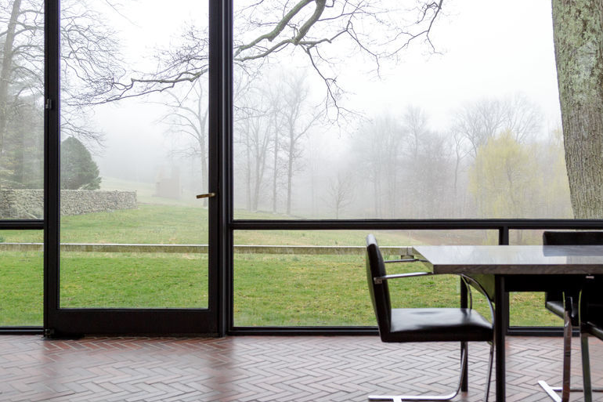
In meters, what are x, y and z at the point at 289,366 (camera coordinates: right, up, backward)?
(-0.07, -1.09, -4.09)

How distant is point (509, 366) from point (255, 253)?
3.54 meters

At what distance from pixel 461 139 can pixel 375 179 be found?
1077mm

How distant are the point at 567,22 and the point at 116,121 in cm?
422

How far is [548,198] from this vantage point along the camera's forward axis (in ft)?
18.3

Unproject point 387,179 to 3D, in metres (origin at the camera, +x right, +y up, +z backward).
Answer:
(0.81, 0.21, -5.72)

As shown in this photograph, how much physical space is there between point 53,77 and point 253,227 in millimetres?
2006

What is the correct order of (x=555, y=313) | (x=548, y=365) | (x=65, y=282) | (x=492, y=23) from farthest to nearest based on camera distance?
(x=492, y=23)
(x=65, y=282)
(x=548, y=365)
(x=555, y=313)

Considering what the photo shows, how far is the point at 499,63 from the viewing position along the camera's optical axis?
6040mm

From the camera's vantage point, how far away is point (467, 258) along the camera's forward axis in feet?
9.28

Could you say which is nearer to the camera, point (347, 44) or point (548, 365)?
point (548, 365)

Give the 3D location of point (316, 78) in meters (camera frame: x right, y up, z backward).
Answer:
(0.15, 1.15, -5.73)

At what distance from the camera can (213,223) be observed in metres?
5.02

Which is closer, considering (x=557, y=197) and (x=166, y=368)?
(x=166, y=368)

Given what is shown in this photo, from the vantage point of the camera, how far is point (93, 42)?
204 inches

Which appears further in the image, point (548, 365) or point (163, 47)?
point (163, 47)

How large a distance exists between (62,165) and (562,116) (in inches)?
178

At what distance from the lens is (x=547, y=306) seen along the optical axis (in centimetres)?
359

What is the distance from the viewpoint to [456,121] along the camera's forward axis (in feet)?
19.9

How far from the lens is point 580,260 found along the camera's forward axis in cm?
269

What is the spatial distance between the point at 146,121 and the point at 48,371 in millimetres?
2114

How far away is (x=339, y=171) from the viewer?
561 cm

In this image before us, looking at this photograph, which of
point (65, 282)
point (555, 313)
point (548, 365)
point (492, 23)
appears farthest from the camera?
point (492, 23)
